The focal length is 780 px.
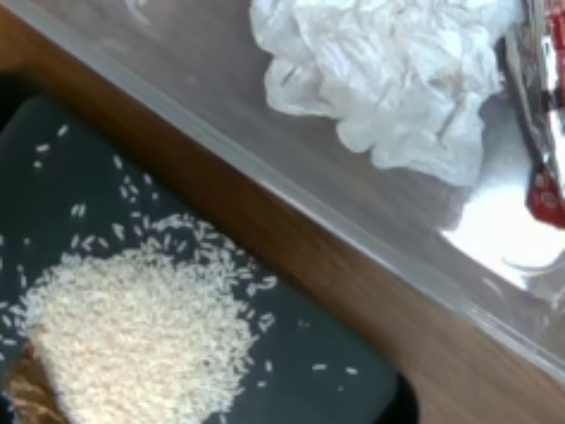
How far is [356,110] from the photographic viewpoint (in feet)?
1.141

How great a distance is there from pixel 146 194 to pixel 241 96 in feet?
0.236

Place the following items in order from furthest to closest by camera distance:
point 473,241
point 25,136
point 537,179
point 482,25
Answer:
point 25,136
point 473,241
point 537,179
point 482,25

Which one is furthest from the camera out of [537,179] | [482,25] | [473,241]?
[473,241]

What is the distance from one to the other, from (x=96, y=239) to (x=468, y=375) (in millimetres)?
208

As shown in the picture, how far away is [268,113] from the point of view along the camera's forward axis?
39.8cm

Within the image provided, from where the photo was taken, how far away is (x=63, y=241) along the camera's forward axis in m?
0.422

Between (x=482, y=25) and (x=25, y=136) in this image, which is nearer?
(x=482, y=25)

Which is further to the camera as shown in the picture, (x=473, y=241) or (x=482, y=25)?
(x=473, y=241)

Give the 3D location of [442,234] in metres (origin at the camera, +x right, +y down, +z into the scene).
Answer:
(0.082, 0.011, 0.392)

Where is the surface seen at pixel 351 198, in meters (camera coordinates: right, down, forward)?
(0.036, -0.007, 0.397)

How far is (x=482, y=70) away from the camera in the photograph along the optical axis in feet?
1.121

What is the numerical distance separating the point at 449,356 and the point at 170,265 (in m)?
0.153

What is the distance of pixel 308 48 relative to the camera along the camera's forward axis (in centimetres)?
34.9

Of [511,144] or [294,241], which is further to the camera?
[294,241]

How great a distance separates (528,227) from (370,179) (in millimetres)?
83

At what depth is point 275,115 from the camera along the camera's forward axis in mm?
397

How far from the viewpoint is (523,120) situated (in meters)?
0.359

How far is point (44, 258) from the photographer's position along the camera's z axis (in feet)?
1.394

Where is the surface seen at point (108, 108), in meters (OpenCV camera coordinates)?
(-0.091, -0.055, 0.414)

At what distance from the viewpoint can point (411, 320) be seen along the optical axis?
40.2 cm

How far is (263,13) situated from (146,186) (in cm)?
11.5

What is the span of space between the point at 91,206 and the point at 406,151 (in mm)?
172
